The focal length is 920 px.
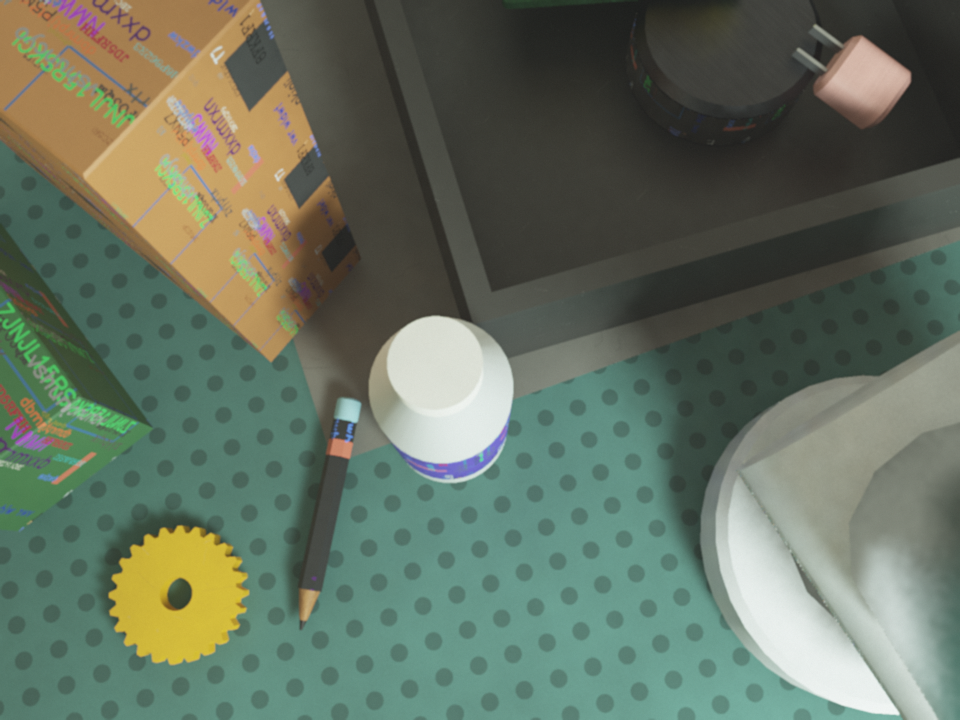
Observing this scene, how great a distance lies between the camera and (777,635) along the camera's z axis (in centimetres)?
35.6

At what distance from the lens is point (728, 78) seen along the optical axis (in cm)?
40.6

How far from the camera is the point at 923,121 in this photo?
1.439ft

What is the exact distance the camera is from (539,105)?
17.38 inches

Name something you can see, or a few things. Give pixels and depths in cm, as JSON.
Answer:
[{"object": "bottle", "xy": [443, 397], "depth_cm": 28.5}, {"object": "plug", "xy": [856, 78], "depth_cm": 39.4}]

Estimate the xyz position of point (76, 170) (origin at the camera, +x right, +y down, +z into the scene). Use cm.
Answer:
(-9.8, -4.6, 22.2)

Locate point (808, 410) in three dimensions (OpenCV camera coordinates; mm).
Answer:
(135, 21, 376)

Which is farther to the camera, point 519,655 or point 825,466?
point 519,655

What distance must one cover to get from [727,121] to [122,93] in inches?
10.71

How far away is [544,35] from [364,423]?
0.209 m

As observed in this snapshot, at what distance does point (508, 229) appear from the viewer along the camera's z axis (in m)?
0.427

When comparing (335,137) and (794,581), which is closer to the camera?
(794,581)

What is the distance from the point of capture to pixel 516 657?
1.274 ft

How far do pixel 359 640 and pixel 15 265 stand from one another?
0.717ft

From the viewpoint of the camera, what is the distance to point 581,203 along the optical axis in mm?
430

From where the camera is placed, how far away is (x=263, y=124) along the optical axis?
0.275m

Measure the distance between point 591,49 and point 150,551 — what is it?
0.309 metres

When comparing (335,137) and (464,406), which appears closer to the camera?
(464,406)
